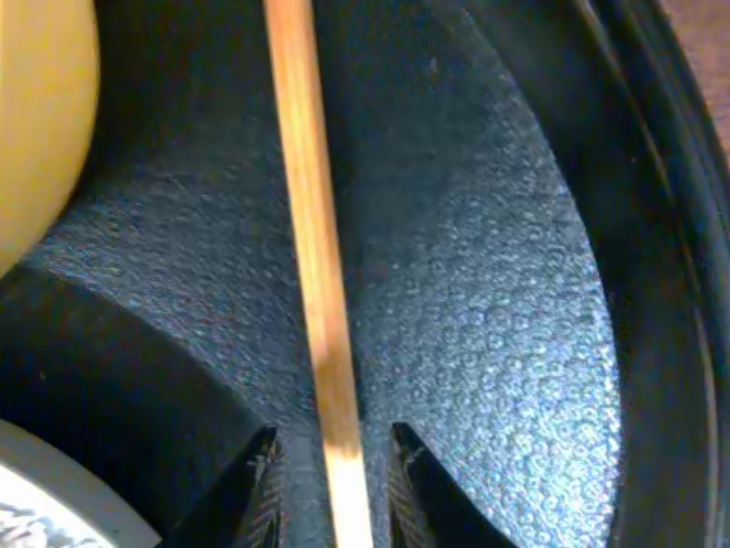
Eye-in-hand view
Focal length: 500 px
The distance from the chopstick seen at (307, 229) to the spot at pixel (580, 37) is 6.0 cm.
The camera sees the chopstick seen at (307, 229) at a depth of 9.7 cm.
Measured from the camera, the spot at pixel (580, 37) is 9.0 cm away.
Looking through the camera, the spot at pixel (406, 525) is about 7.6 cm away.
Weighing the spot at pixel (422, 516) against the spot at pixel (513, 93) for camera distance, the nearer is the spot at pixel (422, 516).
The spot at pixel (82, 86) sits 8.6 cm from the camera.
